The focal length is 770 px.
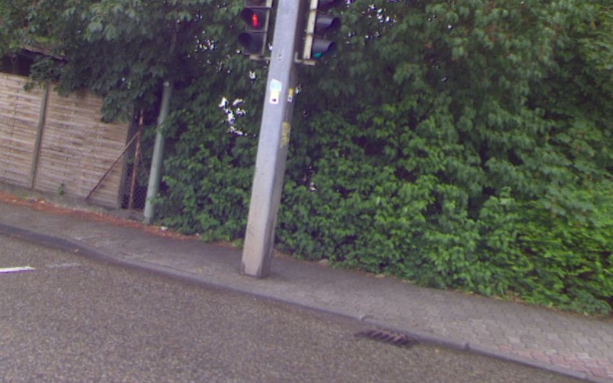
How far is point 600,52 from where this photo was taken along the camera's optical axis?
9.99 m

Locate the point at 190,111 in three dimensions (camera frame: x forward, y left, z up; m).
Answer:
(11.09, 1.69, 1.12)

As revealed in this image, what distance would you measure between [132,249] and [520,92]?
17.2 feet

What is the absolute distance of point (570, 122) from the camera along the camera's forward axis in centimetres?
1148

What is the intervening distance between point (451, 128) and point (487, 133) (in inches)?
23.5

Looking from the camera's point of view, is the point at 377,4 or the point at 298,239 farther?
the point at 298,239

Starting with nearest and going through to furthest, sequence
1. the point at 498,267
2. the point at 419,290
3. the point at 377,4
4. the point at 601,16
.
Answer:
the point at 377,4
the point at 419,290
the point at 498,267
the point at 601,16

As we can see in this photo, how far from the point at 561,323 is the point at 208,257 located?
161 inches

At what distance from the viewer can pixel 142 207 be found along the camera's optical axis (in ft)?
41.3

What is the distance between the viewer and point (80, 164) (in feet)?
39.7

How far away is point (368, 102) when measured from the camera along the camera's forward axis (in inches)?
384

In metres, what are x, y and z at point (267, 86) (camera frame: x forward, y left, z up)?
(9.34, 0.48, 1.23)

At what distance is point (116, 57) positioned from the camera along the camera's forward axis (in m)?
11.3

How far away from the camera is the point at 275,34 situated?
1006cm

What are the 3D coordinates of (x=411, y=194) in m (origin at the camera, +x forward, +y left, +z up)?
(9.52, -1.25, -0.02)

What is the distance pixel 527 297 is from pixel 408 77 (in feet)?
9.81

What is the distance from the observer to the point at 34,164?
12.5 metres

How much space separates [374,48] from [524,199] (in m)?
2.64

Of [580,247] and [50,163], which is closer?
[580,247]

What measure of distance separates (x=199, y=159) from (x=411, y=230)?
3202mm

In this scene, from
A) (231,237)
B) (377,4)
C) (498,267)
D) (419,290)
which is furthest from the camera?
(231,237)

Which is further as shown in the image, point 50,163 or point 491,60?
point 50,163

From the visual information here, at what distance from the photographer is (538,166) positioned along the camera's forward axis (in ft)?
32.0
